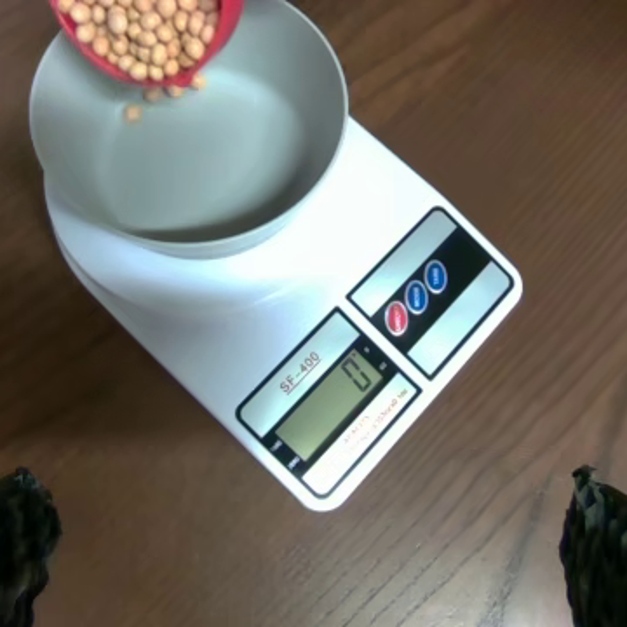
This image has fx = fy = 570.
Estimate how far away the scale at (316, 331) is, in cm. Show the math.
Physical size ≈ 15.1 cm
Opposite edges: (168, 370), (388, 150)
Apparent size = √((388 − 168)² + (370 − 150)²) = 311 px
Distance = focal length × physical size ÷ apparent size = 570 × 15.1 ÷ 311 = 27.7 cm
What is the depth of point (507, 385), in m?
0.28
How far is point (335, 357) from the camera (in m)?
0.26
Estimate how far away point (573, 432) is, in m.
0.28
